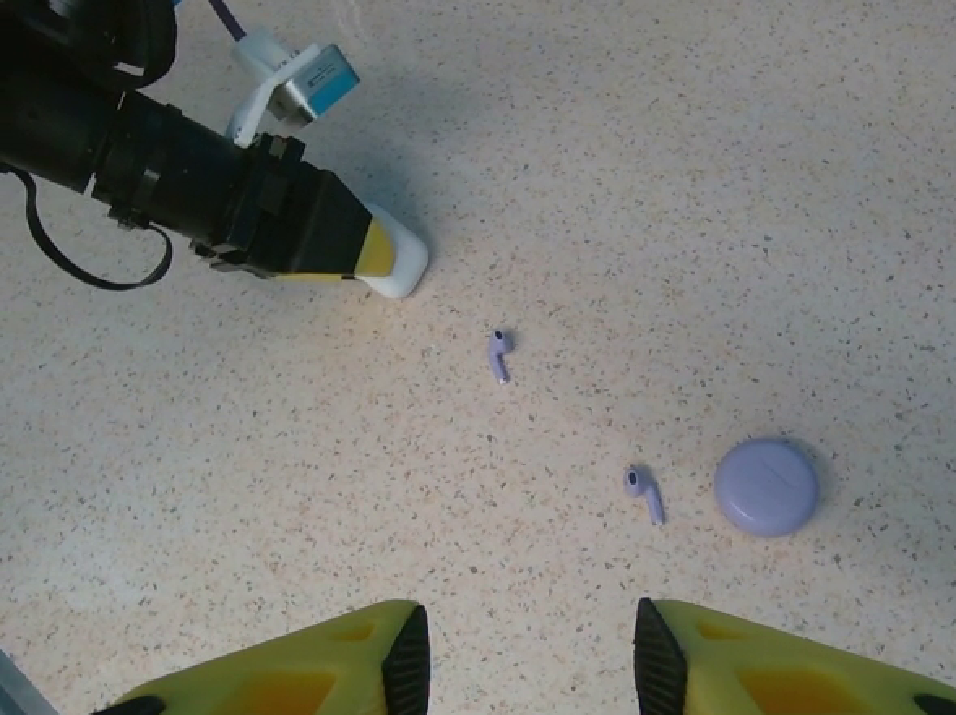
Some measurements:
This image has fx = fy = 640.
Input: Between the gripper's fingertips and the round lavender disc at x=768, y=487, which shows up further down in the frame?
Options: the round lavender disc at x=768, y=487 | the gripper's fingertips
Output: the gripper's fingertips
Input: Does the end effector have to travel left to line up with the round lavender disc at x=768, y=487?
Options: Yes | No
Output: No
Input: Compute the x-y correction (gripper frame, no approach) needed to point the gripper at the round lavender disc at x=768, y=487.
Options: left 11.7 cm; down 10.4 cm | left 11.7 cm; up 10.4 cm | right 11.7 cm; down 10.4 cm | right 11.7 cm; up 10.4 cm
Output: right 11.7 cm; down 10.4 cm
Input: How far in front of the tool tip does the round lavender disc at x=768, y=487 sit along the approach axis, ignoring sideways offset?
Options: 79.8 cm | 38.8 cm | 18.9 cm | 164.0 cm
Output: 18.9 cm
